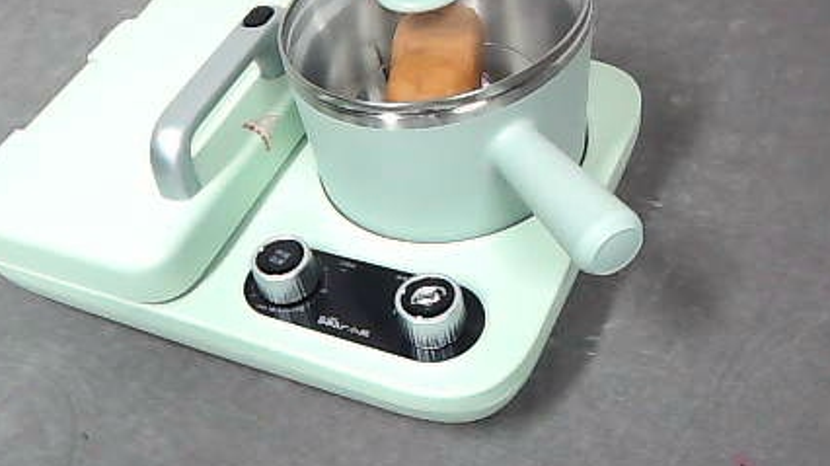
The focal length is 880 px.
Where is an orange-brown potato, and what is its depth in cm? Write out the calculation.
Pixel: (437, 45)
Edges: (392, 52), (482, 52)
Size in pixels = 482 − 392 = 90 px
Actual size ≈ 4.5 cm
Distance = focal length × actual size ÷ size in pixels = 880 × 4.5 ÷ 90 = 44.0 cm
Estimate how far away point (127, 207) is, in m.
0.498
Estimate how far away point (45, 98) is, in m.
0.748
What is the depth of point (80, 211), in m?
0.506
